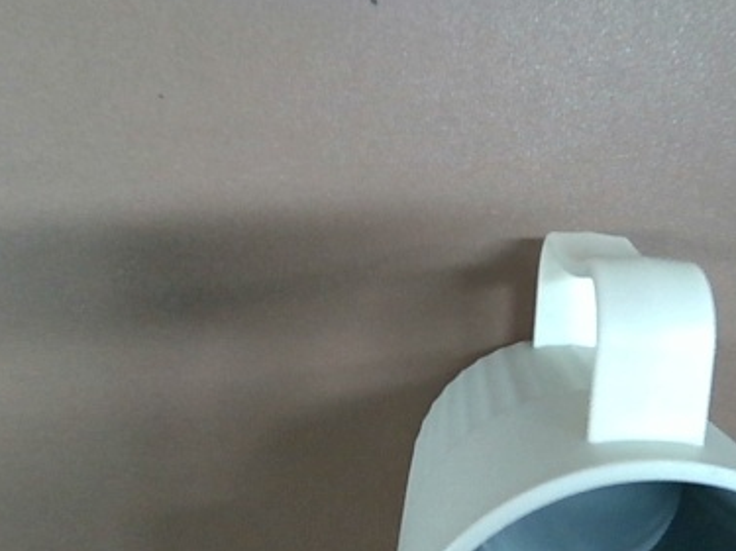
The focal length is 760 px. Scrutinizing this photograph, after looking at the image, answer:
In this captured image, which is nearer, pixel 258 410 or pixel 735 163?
pixel 735 163

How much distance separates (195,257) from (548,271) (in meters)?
0.086

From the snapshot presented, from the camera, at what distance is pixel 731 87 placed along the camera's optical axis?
17.5 centimetres

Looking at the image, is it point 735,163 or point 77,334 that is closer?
point 735,163

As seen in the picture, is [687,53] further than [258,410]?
No

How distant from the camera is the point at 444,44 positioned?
180 mm

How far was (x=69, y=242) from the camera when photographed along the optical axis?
0.643 ft

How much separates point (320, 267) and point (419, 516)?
0.076m

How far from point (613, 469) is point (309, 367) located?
0.343 feet

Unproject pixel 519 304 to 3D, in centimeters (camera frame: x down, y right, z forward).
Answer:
(0.7, 3.8, 18.7)

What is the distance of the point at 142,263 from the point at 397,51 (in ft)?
0.264

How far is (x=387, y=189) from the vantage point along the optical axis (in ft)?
0.611

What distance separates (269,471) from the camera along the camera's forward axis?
20.0 centimetres

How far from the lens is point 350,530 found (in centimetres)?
20.0

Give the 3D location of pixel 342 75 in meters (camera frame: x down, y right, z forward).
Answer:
(-0.046, -0.005, 0.184)

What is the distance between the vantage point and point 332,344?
0.193m

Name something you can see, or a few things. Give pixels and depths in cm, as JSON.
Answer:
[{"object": "cup", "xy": [611, 453], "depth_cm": 10.6}]

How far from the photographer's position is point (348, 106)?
7.27 inches
